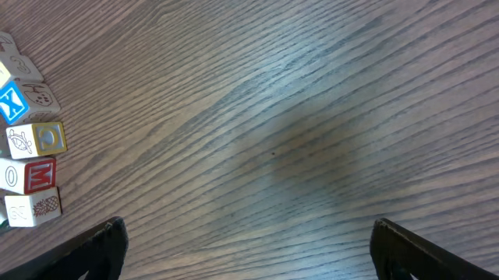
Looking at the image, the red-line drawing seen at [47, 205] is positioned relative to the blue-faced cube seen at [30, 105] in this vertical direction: down.
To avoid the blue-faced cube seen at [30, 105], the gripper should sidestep right.
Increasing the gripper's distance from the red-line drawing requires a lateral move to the right.
